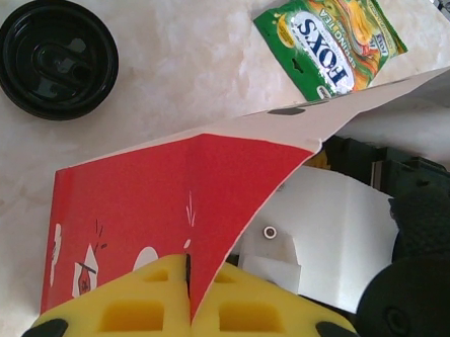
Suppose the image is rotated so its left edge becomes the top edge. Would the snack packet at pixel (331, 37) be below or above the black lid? Below
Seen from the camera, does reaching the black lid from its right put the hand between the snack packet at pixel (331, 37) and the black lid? Yes
